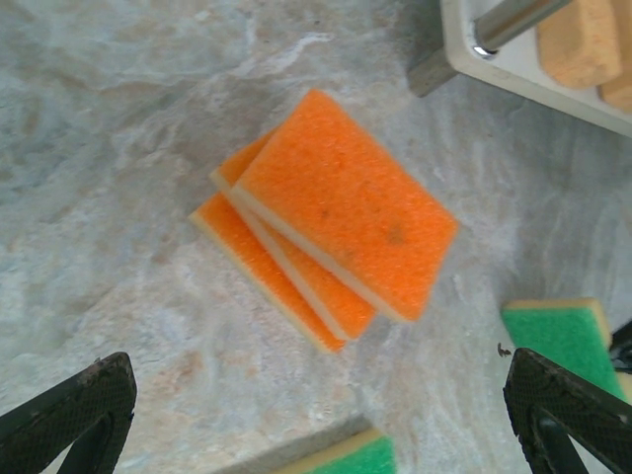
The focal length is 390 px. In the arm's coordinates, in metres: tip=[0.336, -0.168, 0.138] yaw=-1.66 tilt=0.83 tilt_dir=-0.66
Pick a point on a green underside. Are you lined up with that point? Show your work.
Green underside: pixel (373, 458)
Going straight down, the gripper lands at: (193, 341)
Gap right in the picture ~ 0.103 m
Gap up in the picture ~ -0.070 m
Picture right, in the arm's axes = (cos(yaw), sin(yaw)) = (cos(-1.66), sin(-1.66)) = (-0.089, -0.996)
Picture up, in the arm's axes = (-sin(yaw), cos(yaw)) = (0.996, -0.089)
Move = gap right * picture right + gap up * picture up = 0.103 * (-0.089, -0.996) + (-0.070) * (0.996, -0.089) = (-0.079, -0.096) m
Target = tip + move = (0.336, -0.168) + (-0.079, -0.096) = (0.257, -0.264) m
Length of the move = sqrt((-0.079)**2 + (-0.096)**2) = 0.124 m
Lined up (within 0.02 m)? 0.124 >= 0.02, so no
